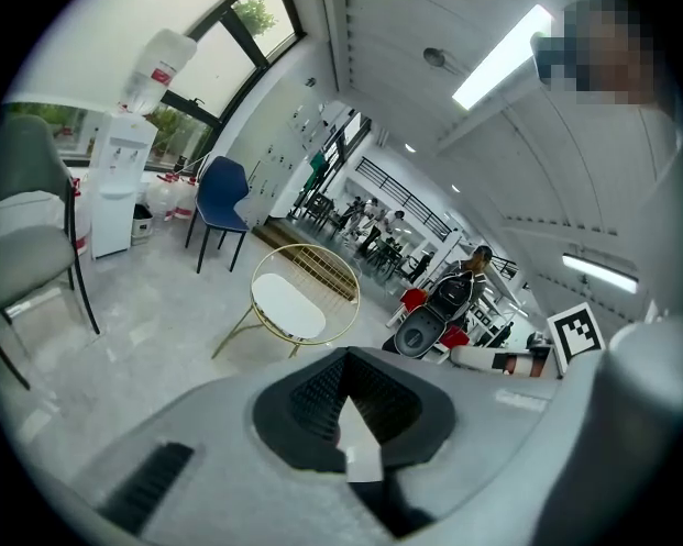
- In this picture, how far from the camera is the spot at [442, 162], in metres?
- 2.261 m
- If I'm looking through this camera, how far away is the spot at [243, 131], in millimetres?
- 1252 mm
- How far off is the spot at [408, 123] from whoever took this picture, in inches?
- 78.9 in
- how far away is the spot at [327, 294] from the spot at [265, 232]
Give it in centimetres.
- 129.2 cm
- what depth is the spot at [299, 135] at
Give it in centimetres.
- 158.8 cm
